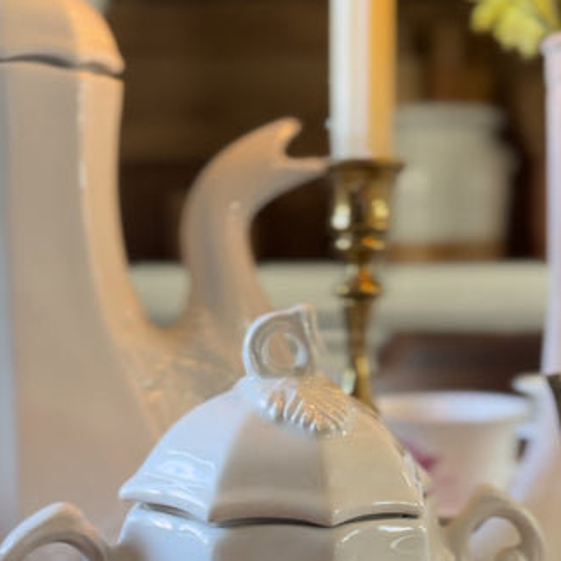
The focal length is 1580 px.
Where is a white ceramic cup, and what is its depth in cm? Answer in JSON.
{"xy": [459, 438], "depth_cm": 75.9}
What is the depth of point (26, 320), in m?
0.619
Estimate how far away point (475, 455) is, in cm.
76.5
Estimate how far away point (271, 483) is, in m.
0.530
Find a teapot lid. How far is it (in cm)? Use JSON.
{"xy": [280, 445], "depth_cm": 53.5}
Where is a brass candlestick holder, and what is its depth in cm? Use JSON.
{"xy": [360, 252], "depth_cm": 69.3}
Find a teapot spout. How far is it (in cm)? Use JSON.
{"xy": [233, 223], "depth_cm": 67.3}
